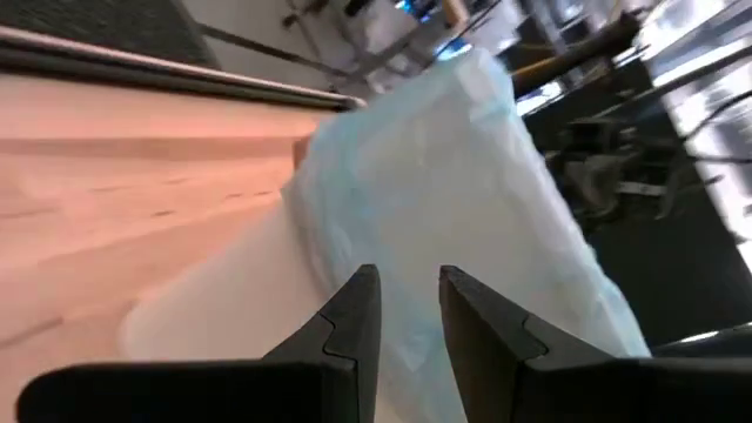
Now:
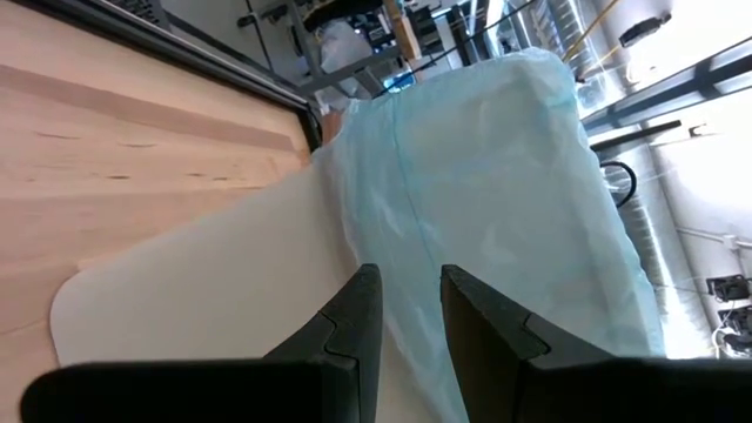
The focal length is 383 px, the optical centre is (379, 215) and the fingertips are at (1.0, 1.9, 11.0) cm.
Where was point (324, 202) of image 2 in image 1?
[296, 233]
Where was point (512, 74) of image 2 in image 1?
[449, 84]
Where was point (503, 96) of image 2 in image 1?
[440, 110]
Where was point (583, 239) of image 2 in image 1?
[542, 255]
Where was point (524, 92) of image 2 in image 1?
[460, 103]
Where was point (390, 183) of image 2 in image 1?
[344, 212]
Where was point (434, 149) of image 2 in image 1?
[382, 175]
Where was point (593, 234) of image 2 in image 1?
[551, 252]
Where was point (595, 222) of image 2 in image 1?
[549, 241]
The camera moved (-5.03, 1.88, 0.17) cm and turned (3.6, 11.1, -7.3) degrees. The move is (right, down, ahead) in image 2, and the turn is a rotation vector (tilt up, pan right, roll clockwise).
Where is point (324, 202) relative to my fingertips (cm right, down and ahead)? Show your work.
Match in image 1: (296, 233)
Lens distortion: small
Without the rotation = (296, 233) rotated by (-3.6, -11.1, 7.3) degrees = (210, 243)
Shift in x = 210 - 324 = -114 px
Pixels from centre = 210 - 379 = -169 px
Depth = (focal length * move right - pixels from centre * move ahead) / shift = (383 * (-5.03) - (-169) * 0.17) / (-114) = (-1926.49 - (-28.73)) / (-114) = -1897.76 / (-114) = 16.6 cm
Right of the camera = (x - centre x) * depth / focal length = (324 - 379) * 16.6 / 383 = -2.4 cm
Down from the camera = (y - centre y) * depth / focal length = (202 - 215) * 16.6 / 383 = -0.6 cm
Offset = (right, down, depth) - fingertips = (-2.4, -0.6, 16.6) - (1.0, 1.9, 11.0) = (-3.4, -2.5, 5.6) cm
Would the fingertips close on that exact spot? no
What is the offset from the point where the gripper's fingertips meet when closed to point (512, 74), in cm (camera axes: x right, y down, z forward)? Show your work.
Match in image 1: (449, 84)
Lens distortion: small
Without the rotation = (449, 84) rotated by (-3.6, -11.1, 7.3) degrees = (388, 118)
Shift in x = 388 - 512 = -124 px
Pixels from centre = 388 - 379 = 9 px
Depth = (focal length * move right - pixels from centre * move ahead) / shift = (383 * (-5.03) - 9 * 0.17) / (-124) = (-1926.49 - 1.53) / (-124) = -1928.02 / (-124) = 15.5 cm
Right of the camera = (x - centre x) * depth / focal length = (512 - 379) * 15.5 / 383 = 5.4 cm
Down from the camera = (y - centre y) * depth / focal length = (74 - 215) * 15.5 / 383 = -5.7 cm
Offset = (right, down, depth) - fingertips = (5.4, -5.7, 15.5) - (1.0, 1.9, 11.0) = (4.4, -7.6, 4.5) cm
Would the fingertips close on that exact spot? no
